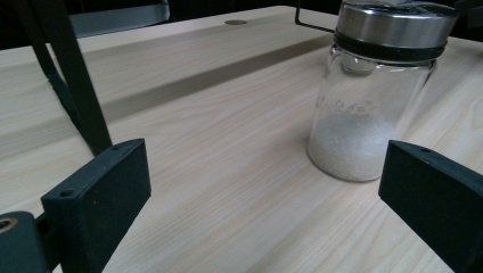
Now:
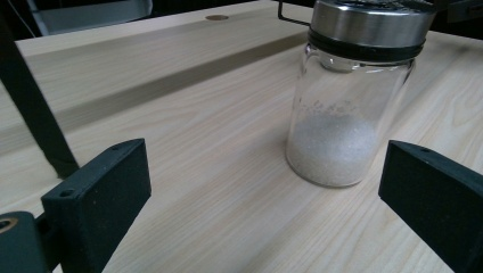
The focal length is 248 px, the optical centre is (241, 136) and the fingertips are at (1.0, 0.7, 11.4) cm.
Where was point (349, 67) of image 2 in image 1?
[372, 67]
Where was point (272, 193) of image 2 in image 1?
[295, 185]
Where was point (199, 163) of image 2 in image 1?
[226, 156]
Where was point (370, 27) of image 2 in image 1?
[395, 30]
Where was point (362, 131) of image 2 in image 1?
[383, 129]
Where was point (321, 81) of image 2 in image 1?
[344, 82]
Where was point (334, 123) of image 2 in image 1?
[355, 121]
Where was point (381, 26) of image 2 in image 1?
[405, 29]
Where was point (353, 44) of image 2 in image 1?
[378, 45]
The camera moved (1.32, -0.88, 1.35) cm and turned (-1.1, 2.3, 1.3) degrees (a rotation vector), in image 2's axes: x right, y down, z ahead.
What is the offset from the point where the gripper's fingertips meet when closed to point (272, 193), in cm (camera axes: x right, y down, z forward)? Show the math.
Same point in image 1: (295, 185)
Lens distortion: small
Corrected for the turn = (295, 185) rotated by (1.1, -2.3, -1.3) degrees = (286, 179)
Shift in x = 286 − 272 = 14 px
Pixels from centre = 286 − 241 = 45 px
Depth = (focal length × move right − pixels from centre × move ahead) / shift = (248 × 1.32 − 45 × 1.35) / 14 = (327.36 − 60.75) / 14 = 266.61 / 14 = 19.0 cm
Right of the camera = (x − centre x) × depth / focal length = (272 − 241) × 19.0 / 248 = 2.4 cm
Down from the camera = (y − centre y) × depth / focal length = (193 − 136) × 19.0 / 248 = 4.4 cm
Offset = (right, down, depth) − fingertips = (2.4, 4.4, 19.0) − (1.0, 0.7, 11.4) = (1.4, 3.7, 7.6) cm
Would the fingertips close on that exact spot? no
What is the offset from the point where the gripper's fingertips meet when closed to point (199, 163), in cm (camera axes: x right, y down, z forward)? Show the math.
Same point in image 1: (226, 156)
Lens distortion: small
Corrected for the turn = (226, 156) rotated by (1.1, -2.3, -1.3) degrees = (216, 152)
Shift in x = 216 − 199 = 17 px
Pixels from centre = 216 − 241 = -25 px
Depth = (focal length × move right − pixels from centre × move ahead) / shift = (248 × 1.32 − (-25) × 1.35) / 17 = (327.36 − (-33.75)) / 17 = 361.11 / 17 = 21.2 cm
Right of the camera = (x − centre x) × depth / focal length = (199 − 241) × 21.2 / 248 = -3.6 cm
Down from the camera = (y − centre y) × depth / focal length = (163 − 136) × 21.2 / 248 = 2.3 cm
Offset = (right, down, depth) − fingertips = (-3.6, 2.3, 21.2) − (1.0, 0.7, 11.4) = (-4.6, 1.6, 9.8) cm
Would the fingertips close on that exact spot? no
